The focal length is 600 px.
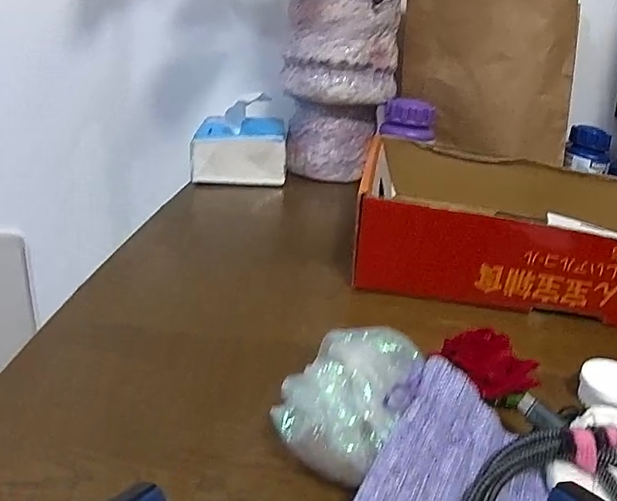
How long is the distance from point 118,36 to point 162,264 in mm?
463

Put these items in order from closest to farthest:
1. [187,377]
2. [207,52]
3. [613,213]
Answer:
[187,377] → [613,213] → [207,52]

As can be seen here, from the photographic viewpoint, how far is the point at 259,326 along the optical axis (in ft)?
1.213

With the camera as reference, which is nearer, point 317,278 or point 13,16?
point 317,278

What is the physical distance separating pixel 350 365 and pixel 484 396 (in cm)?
8.7

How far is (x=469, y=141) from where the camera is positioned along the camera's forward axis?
2.205 feet

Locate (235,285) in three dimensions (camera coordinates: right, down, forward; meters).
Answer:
(-0.052, 0.024, 0.423)

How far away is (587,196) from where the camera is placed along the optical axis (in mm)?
581

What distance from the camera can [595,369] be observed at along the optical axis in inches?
12.29

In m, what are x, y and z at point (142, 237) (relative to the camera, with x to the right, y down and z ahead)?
(-0.143, -0.014, 0.500)

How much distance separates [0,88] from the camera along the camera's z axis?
2.643 ft

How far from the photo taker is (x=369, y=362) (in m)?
0.234

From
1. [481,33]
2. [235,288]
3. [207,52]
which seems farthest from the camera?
[207,52]

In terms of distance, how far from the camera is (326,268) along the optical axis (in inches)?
18.11

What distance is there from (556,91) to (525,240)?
1.127 feet

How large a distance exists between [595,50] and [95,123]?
2.245 ft

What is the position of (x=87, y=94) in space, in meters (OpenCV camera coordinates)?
(-0.317, -0.231, 0.796)

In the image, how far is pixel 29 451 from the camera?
0.250m

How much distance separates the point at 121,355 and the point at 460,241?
0.230 metres

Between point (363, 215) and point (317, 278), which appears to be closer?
point (363, 215)

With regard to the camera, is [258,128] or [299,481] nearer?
[299,481]

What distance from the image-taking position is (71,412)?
279 mm

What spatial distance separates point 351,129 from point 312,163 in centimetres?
5.9
